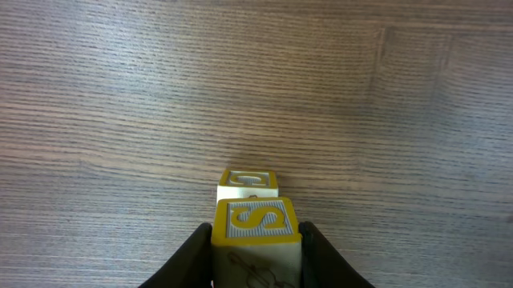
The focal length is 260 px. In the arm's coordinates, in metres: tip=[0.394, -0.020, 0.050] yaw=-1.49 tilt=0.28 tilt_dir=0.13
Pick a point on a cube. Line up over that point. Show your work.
Cube: pixel (255, 241)
Where the gripper would land: (254, 236)
Offset right in the image ≈ 0.001 m
Offset up in the image ≈ 0.007 m
Image right, in the arm's axes = (cos(yaw), sin(yaw)) = (cos(-1.49), sin(-1.49)) = (0.081, -0.997)
Image up, in the arm's axes = (-sin(yaw), cos(yaw)) = (0.997, 0.081)
Move = offset right · image right + offset up · image up = 0.001 · (0.081, -0.997) + 0.007 · (0.997, 0.081) = (0.007, 0.000) m
New position = tip + move = (0.394, -0.020) + (0.007, 0.000) = (0.401, -0.020) m
Length of the move = √(0.007² + 0.000²) = 0.007 m
Lined up already (within 0.02 m)? 0.007 < 0.02, so yes
